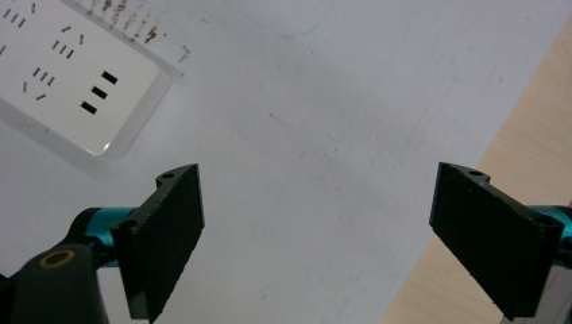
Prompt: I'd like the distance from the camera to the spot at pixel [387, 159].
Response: 263mm.

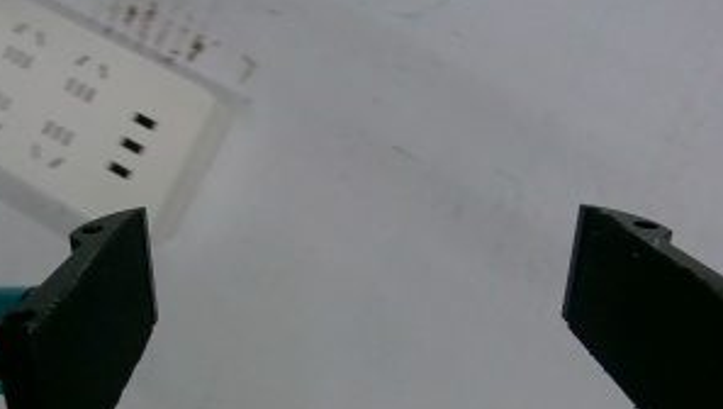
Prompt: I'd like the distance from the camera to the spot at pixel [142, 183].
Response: 254mm.

